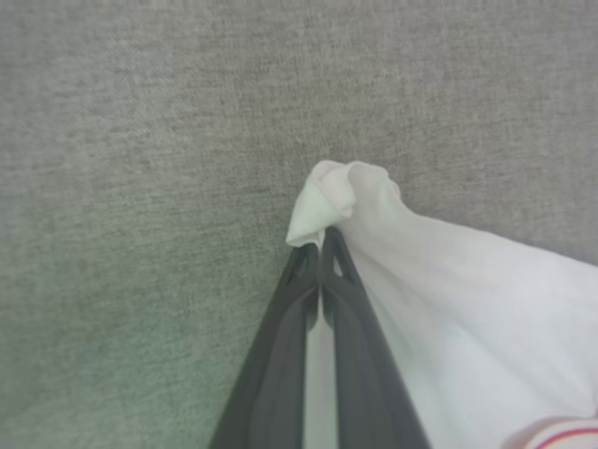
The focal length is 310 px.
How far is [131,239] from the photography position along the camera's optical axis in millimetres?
87

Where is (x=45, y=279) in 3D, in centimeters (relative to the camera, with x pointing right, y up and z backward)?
(-6.8, -1.5, -8.8)

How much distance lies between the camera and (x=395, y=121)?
8.5 centimetres

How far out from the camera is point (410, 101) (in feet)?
0.274

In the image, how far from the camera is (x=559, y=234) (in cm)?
9.5

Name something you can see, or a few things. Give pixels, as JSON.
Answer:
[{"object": "white sleeve", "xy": [465, 312]}]

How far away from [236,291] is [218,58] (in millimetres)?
63

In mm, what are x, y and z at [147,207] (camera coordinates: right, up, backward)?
(-40, 5, -85)

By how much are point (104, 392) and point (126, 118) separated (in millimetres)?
79

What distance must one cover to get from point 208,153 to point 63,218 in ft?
0.135

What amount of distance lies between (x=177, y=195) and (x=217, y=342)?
4.4 cm

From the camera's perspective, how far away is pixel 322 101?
8.2cm

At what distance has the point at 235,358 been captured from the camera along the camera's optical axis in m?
0.096

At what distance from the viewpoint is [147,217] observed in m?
0.086

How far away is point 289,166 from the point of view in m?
0.085
